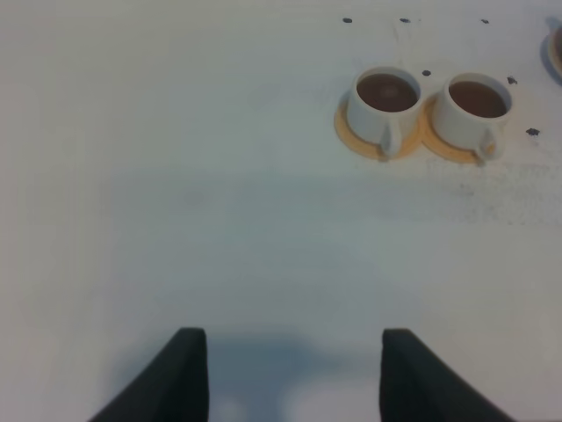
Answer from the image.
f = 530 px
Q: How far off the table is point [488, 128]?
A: 3.6 centimeters.
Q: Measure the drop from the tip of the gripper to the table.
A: 19.0 centimeters.
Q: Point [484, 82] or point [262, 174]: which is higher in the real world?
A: Point [484, 82].
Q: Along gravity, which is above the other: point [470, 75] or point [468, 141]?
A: Point [470, 75].
